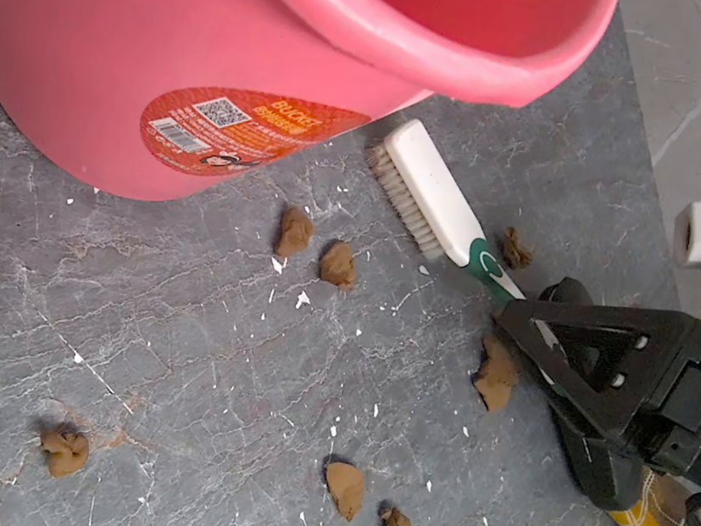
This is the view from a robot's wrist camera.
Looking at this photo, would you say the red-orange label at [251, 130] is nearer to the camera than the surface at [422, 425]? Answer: yes
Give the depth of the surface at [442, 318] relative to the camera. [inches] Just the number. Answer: 16.6
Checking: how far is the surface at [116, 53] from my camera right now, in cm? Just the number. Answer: 15.3
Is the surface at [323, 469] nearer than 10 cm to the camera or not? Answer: no
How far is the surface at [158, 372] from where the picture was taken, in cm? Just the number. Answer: 26.0
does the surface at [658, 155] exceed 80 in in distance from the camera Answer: no
